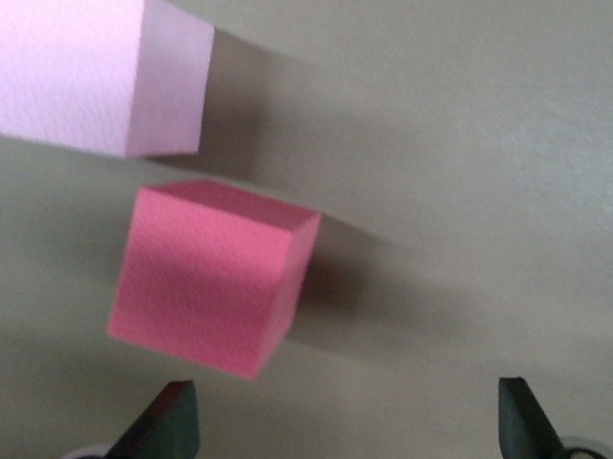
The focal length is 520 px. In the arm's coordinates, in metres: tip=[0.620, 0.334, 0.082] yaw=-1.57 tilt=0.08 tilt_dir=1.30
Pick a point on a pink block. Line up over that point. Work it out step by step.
Pink block: pixel (89, 57)
Going straight down, the gripper lands at: (372, 307)
Error right in the picture ≈ -0.089 m
Error up in the picture ≈ 0.108 m
Picture right, in the arm's axes = (cos(yaw), sin(yaw)) = (cos(-1.57), sin(-1.57)) = (0.001, -1.000)
Picture up, in the arm's axes = (-sin(yaw), cos(yaw)) = (1.000, 0.001)
Move = error right × picture right + error up × picture up = -0.089 × (0.001, -1.000) + 0.108 × (1.000, 0.001) = (0.108, 0.089) m
Target = tip + move = (0.620, 0.334) + (0.108, 0.089) = (0.728, 0.423) m
Distance to move = √(0.108² + 0.089²) = 0.140 m
Lined up before moving (within 0.02 m)? 0.140 ≥ 0.02, so no
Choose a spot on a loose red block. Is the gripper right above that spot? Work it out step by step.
Loose red block: pixel (212, 276)
Going straight down, the gripper lands at: (372, 307)
Error right in the picture ≈ -0.053 m
Error up in the picture ≈ 0.030 m
Picture right, in the arm's axes = (cos(yaw), sin(yaw)) = (cos(-1.57), sin(-1.57)) = (0.001, -1.000)
Picture up, in the arm's axes = (-sin(yaw), cos(yaw)) = (1.000, 0.001)
Move = error right × picture right + error up × picture up = -0.053 × (0.001, -1.000) + 0.030 × (1.000, 0.001) = (0.030, 0.053) m
Target = tip + move = (0.620, 0.334) + (0.030, 0.053) = (0.650, 0.387) m
Distance to move = √(0.030² + 0.053²) = 0.061 m
Lined up (within 0.02 m)? 0.061 ≥ 0.02, so no
